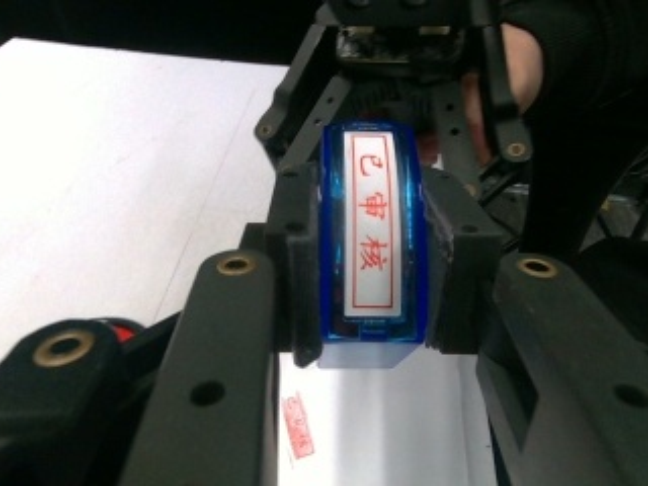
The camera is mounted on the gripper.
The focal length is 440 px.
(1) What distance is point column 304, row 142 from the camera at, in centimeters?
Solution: 17cm
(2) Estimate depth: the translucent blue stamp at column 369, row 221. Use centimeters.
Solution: 10cm
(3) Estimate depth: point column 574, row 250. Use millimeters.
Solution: 439mm
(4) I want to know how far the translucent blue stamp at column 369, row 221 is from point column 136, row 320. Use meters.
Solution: 0.22m
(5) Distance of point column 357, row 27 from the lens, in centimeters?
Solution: 18cm
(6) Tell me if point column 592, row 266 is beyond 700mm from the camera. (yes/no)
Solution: no
